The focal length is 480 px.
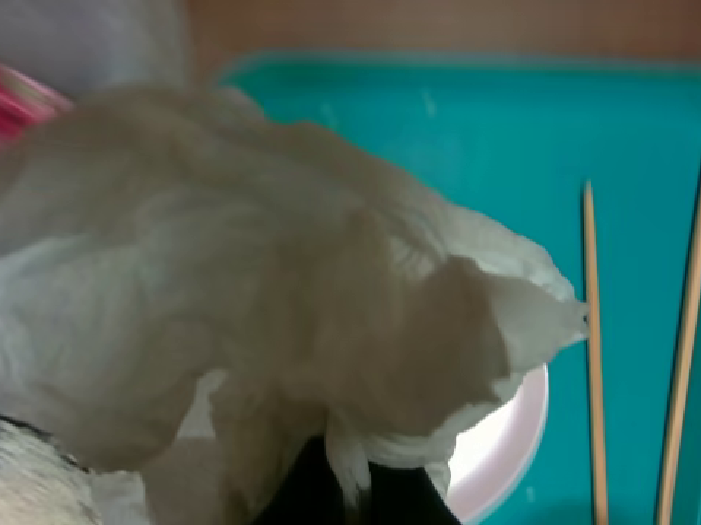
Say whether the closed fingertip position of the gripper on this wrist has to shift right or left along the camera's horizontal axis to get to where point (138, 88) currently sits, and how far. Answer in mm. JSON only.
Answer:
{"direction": "left", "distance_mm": 93}

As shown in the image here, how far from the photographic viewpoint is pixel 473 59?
22.6 centimetres

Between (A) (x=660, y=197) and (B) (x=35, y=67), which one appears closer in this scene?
(B) (x=35, y=67)

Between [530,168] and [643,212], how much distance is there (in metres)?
0.07

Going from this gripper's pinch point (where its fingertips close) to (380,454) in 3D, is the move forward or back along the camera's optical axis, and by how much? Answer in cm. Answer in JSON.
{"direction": "back", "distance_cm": 2.3}

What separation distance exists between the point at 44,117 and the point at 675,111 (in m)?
0.30

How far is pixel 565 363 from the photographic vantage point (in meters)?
0.26

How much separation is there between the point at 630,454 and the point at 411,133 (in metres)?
0.23

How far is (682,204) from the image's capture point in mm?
246

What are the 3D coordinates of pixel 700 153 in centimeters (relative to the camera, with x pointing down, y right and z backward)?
(-5.6, 18.1, -24.0)

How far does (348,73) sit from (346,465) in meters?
0.20

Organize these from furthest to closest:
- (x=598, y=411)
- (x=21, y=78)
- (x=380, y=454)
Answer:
1. (x=598, y=411)
2. (x=21, y=78)
3. (x=380, y=454)

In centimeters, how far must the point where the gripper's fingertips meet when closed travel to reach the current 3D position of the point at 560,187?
19.6

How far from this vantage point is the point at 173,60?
0.22 metres

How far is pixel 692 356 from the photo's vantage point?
0.26 m

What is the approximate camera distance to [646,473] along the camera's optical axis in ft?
0.92

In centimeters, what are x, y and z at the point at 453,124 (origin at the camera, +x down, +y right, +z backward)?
(-6.8, 5.1, -23.3)

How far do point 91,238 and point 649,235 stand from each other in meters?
0.26

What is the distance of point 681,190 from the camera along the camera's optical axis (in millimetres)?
244

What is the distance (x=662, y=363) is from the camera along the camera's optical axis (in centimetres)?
26.6

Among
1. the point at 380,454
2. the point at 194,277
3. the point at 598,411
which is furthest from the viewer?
the point at 598,411

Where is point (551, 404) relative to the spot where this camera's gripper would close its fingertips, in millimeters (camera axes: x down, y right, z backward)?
(48, 115, -175)

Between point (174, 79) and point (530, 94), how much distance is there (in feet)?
0.56

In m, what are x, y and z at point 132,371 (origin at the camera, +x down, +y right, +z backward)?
(0.034, -0.068, -0.148)

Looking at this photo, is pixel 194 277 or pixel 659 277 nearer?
pixel 194 277

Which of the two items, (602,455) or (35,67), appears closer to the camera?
(35,67)

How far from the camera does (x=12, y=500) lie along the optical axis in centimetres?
27.1
